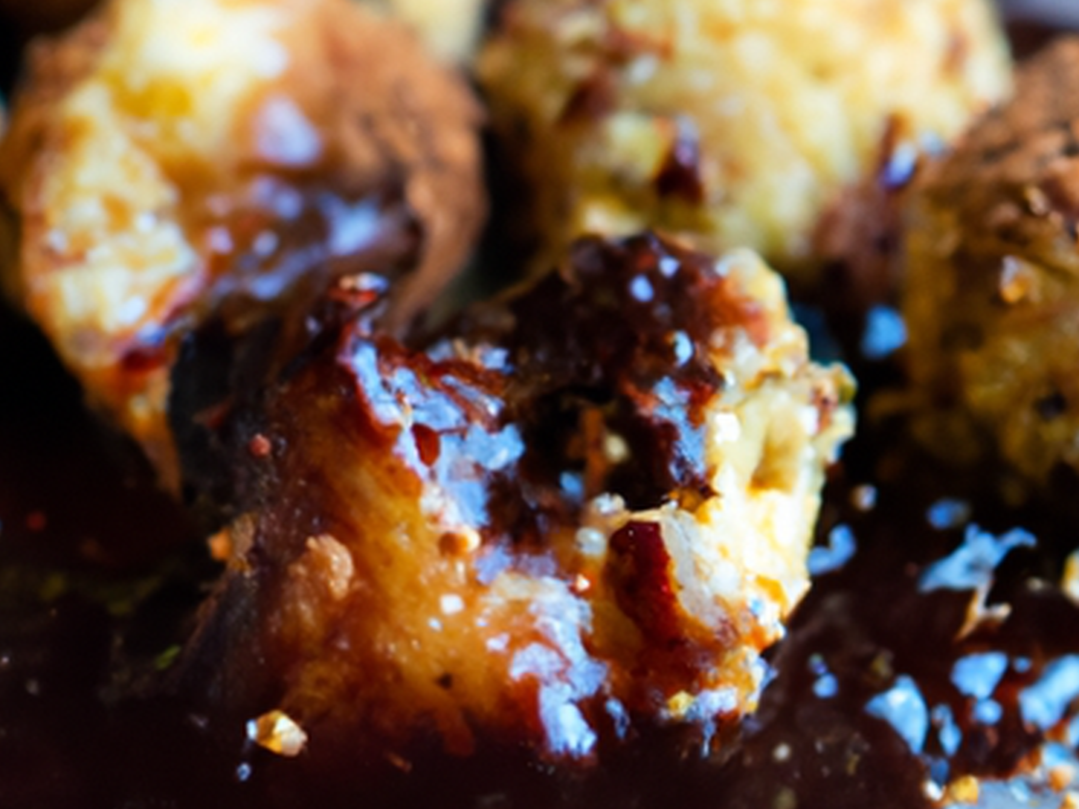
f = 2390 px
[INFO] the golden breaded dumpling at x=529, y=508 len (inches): 1.5
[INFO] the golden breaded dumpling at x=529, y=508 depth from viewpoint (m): 0.126
